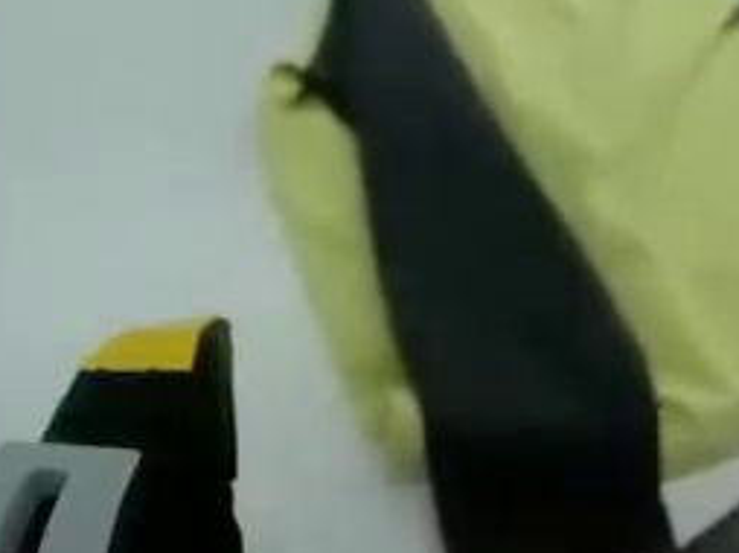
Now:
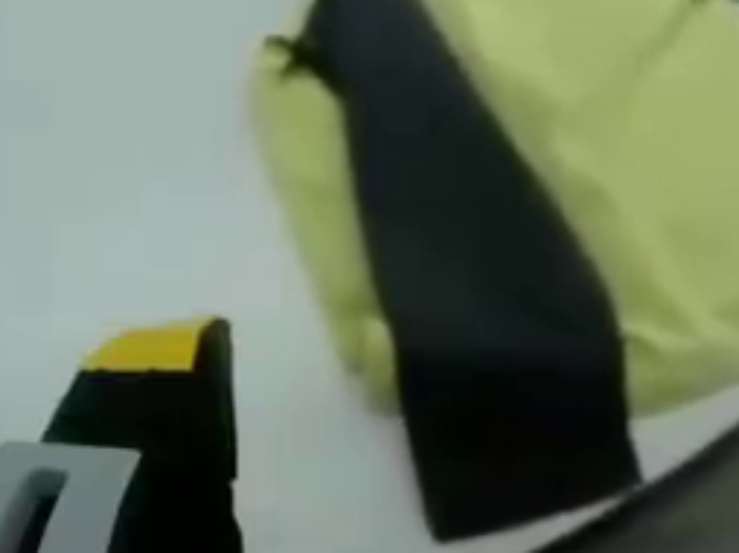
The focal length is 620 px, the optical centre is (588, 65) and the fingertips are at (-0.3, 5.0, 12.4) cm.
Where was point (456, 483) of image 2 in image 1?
out of view
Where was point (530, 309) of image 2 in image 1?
[561, 373]
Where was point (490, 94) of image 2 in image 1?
[513, 130]
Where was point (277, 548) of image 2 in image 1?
out of view
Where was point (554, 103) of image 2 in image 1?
[579, 138]
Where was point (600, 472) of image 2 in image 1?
[633, 538]
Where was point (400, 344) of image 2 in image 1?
[428, 416]
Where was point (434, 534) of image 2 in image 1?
out of view
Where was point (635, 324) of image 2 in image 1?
[670, 386]
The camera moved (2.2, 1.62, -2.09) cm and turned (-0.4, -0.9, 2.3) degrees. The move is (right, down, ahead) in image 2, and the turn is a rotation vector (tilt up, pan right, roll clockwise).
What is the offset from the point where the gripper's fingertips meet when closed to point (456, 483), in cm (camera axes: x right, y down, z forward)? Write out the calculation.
Match in image 1: out of view, so can't triangulate
Depth by eye ≈ 18.6 cm
Right of the camera ≈ -4.9 cm
Down from the camera ≈ 15.4 cm
From the fingertips = (right, down, depth) - fingertips = (-4.9, 15.4, 18.6) - (-0.3, 5.0, 12.4) = (-4.6, 10.4, 6.2) cm
Would closing now pinch that exact spot? no
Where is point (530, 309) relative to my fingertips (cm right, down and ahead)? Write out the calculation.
Match in image 1: (561, 373)
Lens distortion: too large to triangulate
Depth by eye ≈ 23.4 cm
Right of the camera ≈ -2.3 cm
Down from the camera ≈ 9.8 cm
From the fingertips = (right, down, depth) - fingertips = (-2.3, 9.8, 23.4) - (-0.3, 5.0, 12.4) = (-2.0, 4.8, 11.0) cm
Would closing now pinch that exact spot? no
